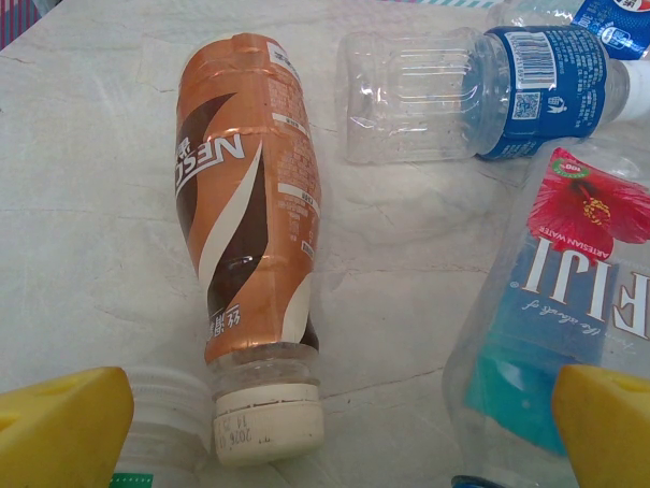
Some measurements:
- In a y-up frame laid over the photo, is the y component of the offset vector from the Fiji bottle at pixel x=571, y=295 toward the brown bottle at pixel x=249, y=218 positive or negative?
= positive
- When swapping the Fiji bottle at pixel x=571, y=295 and the brown bottle at pixel x=249, y=218, which object travels toward the left of the frame: the Fiji bottle at pixel x=571, y=295 or the brown bottle at pixel x=249, y=218?
= the Fiji bottle
- Suppose a caption reads 'the brown bottle at pixel x=249, y=218 appears on the right side of the Fiji bottle at pixel x=571, y=295'. Is the caption in error?
= yes
